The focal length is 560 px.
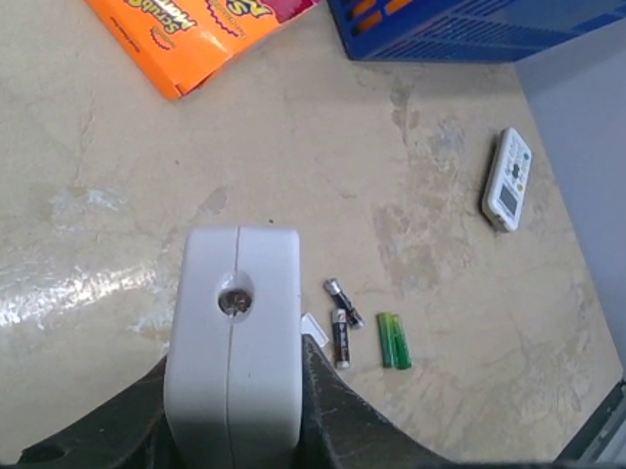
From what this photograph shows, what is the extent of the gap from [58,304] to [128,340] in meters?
0.043

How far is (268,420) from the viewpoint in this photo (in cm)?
8.0

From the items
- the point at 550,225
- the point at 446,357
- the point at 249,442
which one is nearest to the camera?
the point at 249,442

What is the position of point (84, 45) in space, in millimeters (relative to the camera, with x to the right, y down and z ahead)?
(-140, -115, 336)

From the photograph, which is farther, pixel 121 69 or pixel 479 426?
pixel 479 426

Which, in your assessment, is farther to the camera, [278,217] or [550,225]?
[550,225]

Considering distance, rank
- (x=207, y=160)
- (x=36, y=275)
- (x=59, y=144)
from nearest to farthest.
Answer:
(x=36, y=275), (x=59, y=144), (x=207, y=160)

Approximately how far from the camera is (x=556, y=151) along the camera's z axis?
79.4 centimetres

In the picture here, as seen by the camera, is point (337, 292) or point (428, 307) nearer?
point (337, 292)

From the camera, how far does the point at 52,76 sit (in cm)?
31.7

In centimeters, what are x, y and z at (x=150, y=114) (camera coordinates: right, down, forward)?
(-10.4, -7.7, 35.5)

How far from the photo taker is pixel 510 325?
0.581 metres

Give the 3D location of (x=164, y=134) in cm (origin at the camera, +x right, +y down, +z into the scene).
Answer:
(-9.6, -6.4, 35.9)

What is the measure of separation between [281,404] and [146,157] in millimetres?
293

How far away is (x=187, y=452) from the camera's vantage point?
0.289ft

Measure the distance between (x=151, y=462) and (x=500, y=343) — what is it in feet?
1.761

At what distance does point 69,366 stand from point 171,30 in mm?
207

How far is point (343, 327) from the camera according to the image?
41.3cm

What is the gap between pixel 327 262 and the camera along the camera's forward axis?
1.404 feet

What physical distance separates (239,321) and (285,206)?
332mm

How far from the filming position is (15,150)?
0.955 feet

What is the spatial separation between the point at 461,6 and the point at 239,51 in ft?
0.598

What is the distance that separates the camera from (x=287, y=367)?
8.1cm
